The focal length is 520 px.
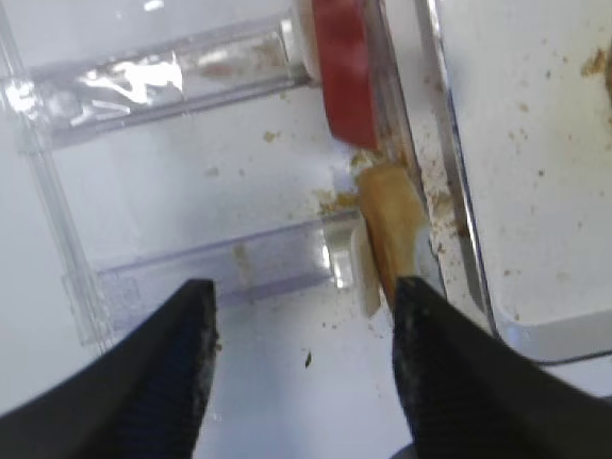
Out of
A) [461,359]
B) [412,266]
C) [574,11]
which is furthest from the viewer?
[574,11]

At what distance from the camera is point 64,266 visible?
10.60 inches

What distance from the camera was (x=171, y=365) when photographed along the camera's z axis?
89 mm

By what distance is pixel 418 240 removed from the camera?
180 mm

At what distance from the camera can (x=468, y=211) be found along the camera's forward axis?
25.8 cm

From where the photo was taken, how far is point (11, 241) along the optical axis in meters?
0.266

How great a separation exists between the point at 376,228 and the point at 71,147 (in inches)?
6.22

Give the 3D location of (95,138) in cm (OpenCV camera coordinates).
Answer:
(-10.4, -4.5, 25.4)

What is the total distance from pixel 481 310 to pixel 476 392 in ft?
0.694

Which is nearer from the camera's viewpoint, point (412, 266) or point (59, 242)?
point (412, 266)

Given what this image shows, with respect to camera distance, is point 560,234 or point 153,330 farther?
point 560,234

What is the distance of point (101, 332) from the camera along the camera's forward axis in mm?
278

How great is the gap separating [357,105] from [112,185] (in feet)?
0.452

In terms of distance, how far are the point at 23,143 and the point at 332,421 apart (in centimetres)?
21.3

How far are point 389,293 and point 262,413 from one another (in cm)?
11.9

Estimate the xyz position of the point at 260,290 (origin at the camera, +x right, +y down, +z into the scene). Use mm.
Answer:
(-24, 31, 272)

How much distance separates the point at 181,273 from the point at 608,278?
0.216 metres

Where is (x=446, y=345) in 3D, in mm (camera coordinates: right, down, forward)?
(23, 19, 88)

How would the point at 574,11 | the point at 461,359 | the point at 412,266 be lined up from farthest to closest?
the point at 574,11 → the point at 412,266 → the point at 461,359

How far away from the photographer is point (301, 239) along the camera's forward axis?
0.266 meters

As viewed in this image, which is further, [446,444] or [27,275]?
[27,275]

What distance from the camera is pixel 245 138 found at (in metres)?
0.254

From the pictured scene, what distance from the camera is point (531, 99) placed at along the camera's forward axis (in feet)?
0.811
